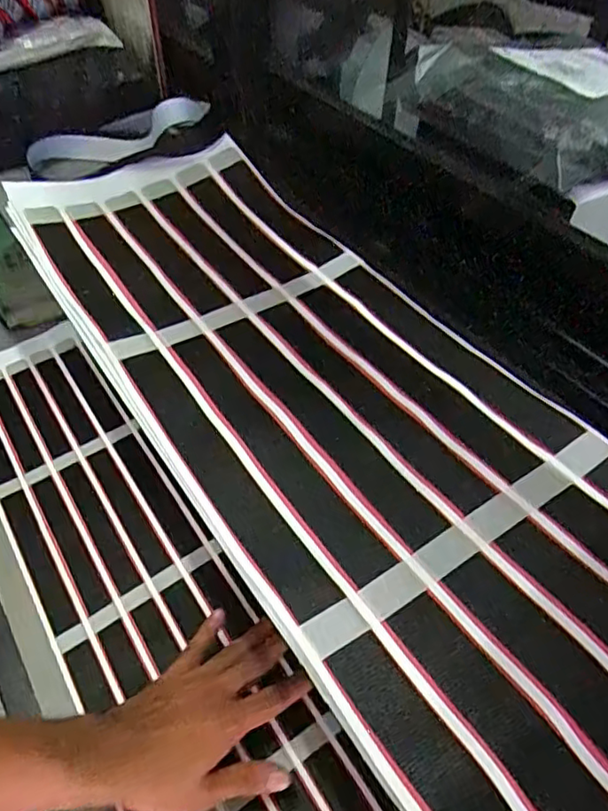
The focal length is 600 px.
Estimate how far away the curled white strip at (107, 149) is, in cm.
61.5
